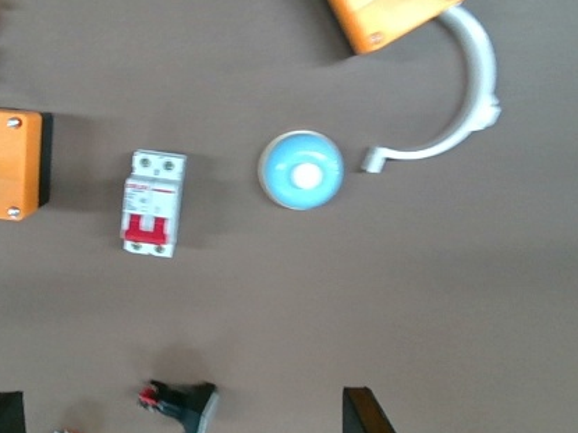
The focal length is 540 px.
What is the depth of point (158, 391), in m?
0.47
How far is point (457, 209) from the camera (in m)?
0.45
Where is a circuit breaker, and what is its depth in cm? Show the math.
Pixel: (152, 192)
Edge pixels: (124, 200), (180, 206)
Span in pixels = √((180 − 124)² + (206 − 200)²) = 56 px
Actual span ≈ 3.9 cm
Distance = focal length × actual span / span in pixels = 540 × 3.9 / 56 = 37.6 cm
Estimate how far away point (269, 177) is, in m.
0.42
